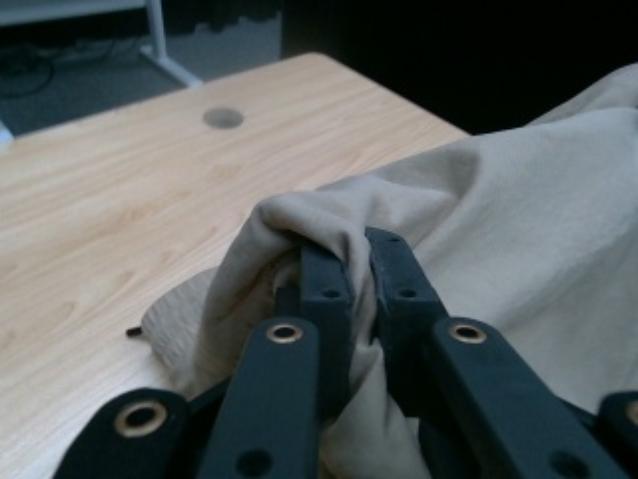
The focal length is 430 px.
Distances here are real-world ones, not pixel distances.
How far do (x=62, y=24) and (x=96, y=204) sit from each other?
2.023m

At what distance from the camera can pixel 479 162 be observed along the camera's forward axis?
0.141 m

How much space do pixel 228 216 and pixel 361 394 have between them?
354 millimetres

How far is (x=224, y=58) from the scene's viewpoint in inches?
80.96

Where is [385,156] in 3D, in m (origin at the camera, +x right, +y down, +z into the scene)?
(0.081, -0.100, 0.528)

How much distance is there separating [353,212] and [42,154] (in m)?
0.456

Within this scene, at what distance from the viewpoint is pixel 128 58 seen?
1933 mm

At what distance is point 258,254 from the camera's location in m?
0.107

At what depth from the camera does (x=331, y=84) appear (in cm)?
64.2

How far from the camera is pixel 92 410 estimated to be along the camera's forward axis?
0.910ft

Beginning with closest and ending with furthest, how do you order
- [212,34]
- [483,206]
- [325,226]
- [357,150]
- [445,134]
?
[325,226] < [483,206] < [357,150] < [445,134] < [212,34]

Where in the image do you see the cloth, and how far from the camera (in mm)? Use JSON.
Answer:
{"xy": [501, 230], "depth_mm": 137}

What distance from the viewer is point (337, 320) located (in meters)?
0.080

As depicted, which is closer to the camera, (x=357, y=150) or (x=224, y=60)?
(x=357, y=150)

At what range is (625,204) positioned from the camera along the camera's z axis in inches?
6.53

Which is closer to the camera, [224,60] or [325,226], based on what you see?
[325,226]

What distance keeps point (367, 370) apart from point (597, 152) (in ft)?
0.483

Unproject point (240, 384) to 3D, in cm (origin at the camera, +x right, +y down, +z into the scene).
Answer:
(-1.1, 2.0, 6.0)
